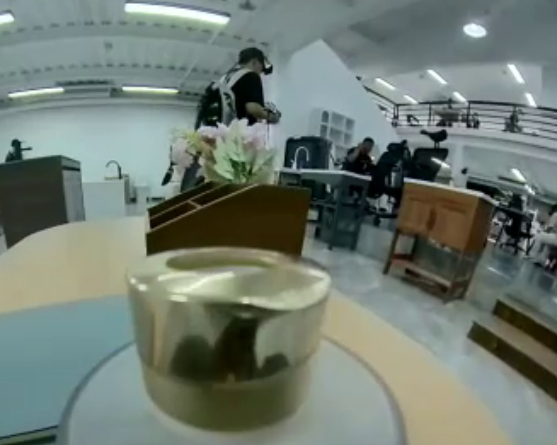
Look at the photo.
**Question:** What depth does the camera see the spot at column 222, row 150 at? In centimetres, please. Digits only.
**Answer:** 36.1

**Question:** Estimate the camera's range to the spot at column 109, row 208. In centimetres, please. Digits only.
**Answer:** 264.7

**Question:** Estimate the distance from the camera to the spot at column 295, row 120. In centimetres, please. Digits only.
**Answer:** 421.4

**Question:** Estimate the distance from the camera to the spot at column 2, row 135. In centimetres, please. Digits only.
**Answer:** 323.6

